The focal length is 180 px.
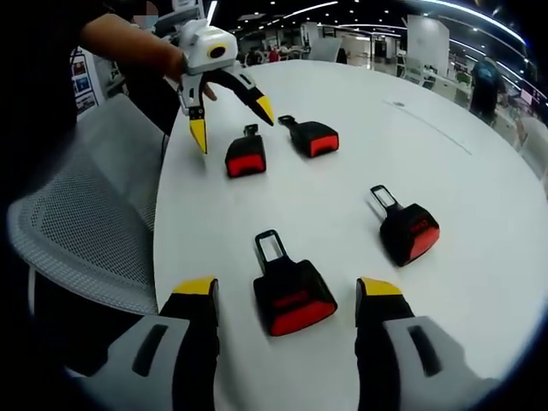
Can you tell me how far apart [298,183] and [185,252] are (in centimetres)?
15.4

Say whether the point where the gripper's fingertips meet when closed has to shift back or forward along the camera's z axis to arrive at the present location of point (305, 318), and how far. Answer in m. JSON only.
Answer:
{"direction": "back", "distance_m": 0.025}

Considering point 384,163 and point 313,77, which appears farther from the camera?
point 313,77

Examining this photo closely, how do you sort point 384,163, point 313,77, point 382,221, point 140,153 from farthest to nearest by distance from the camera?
point 313,77
point 140,153
point 384,163
point 382,221

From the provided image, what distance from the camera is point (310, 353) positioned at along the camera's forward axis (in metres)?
0.099

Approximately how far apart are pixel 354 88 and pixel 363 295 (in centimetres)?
68.4

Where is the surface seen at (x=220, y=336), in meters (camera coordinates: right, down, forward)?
(-0.048, 0.110, 0.112)

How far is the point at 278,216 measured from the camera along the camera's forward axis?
0.190 meters

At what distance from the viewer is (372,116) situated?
34.9 centimetres

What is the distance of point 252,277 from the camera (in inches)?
5.82

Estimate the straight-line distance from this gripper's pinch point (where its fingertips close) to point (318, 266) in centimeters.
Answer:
3.8

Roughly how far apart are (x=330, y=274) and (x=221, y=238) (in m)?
0.113

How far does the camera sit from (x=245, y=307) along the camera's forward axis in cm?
12.9

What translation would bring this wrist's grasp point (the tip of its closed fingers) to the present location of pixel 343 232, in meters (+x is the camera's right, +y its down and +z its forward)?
(0.059, -0.033, 0.042)

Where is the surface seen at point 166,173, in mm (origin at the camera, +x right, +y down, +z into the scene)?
(-208, -54, 285)

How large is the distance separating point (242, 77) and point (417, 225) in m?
0.288

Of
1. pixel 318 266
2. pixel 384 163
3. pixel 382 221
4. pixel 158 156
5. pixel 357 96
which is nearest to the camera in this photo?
pixel 318 266

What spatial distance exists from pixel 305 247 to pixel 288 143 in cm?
18.9

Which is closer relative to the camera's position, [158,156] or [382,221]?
[382,221]

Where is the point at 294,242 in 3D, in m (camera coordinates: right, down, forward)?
(0.015, 0.038, 0.167)

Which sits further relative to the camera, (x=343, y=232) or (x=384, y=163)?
(x=384, y=163)

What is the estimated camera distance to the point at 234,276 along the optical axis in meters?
0.150

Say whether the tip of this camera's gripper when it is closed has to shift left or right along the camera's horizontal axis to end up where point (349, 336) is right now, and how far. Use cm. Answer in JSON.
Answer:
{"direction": "right", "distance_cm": 5.0}

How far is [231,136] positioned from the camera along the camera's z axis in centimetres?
33.8

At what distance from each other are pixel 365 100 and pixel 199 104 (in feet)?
1.499

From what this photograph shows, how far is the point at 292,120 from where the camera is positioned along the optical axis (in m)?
0.335

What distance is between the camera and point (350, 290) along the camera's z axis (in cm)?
12.9
